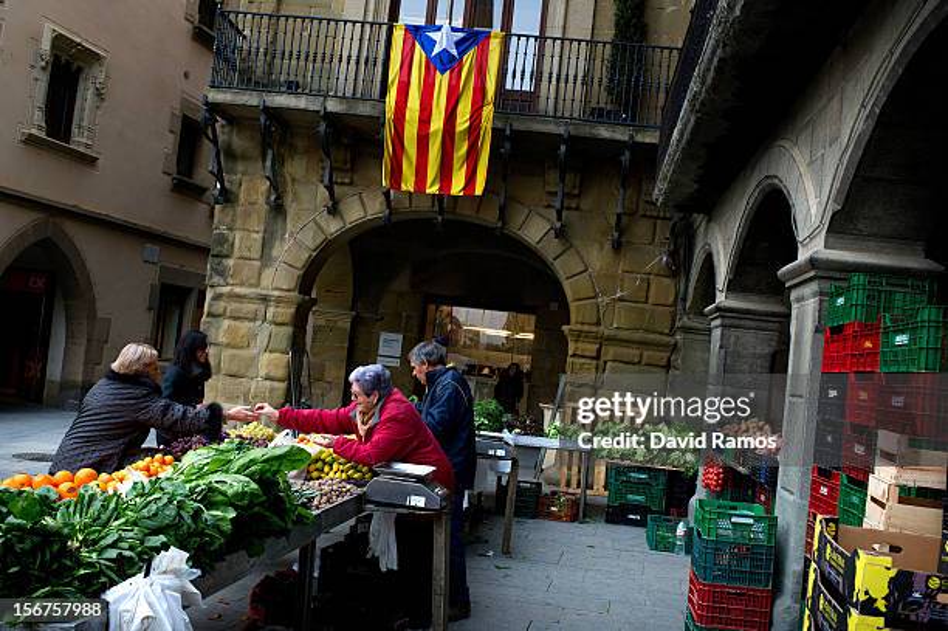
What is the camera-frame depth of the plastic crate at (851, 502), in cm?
482.4
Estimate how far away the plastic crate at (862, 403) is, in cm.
485.5
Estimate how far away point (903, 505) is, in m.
4.129
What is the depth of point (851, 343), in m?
4.969
